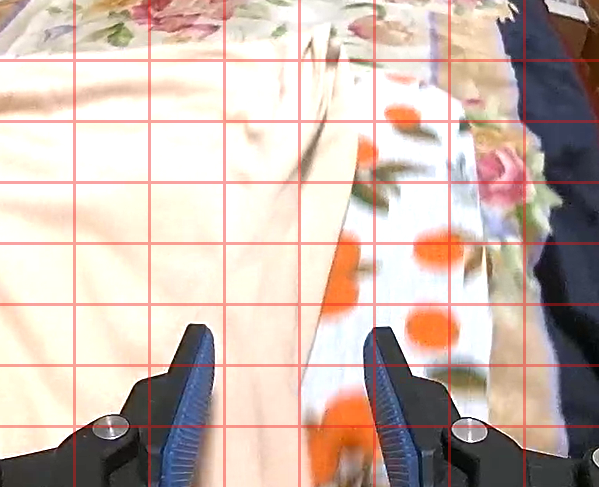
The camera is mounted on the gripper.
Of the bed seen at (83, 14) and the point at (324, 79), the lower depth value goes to the point at (324, 79).
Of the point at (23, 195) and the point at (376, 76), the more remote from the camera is the point at (376, 76).
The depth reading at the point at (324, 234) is 19.7 cm.
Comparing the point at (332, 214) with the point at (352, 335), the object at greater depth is the point at (332, 214).
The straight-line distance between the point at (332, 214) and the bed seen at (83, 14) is 109.2 cm.
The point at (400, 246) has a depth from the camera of 20.0 cm.
